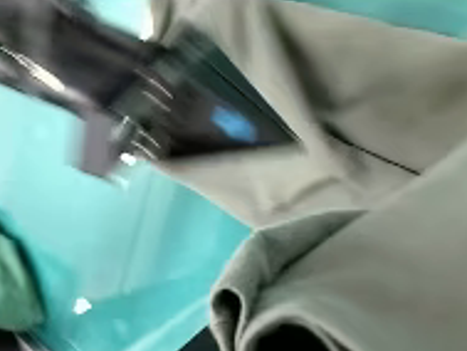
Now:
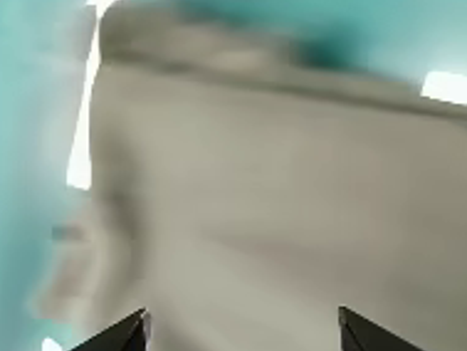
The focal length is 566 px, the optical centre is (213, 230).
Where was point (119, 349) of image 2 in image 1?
on the gripper
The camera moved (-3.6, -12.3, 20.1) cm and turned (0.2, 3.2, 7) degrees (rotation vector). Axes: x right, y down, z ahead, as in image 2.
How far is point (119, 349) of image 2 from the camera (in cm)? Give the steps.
In image 1: it moves with the camera, so can't triangulate
Depth ~ 13.7 cm
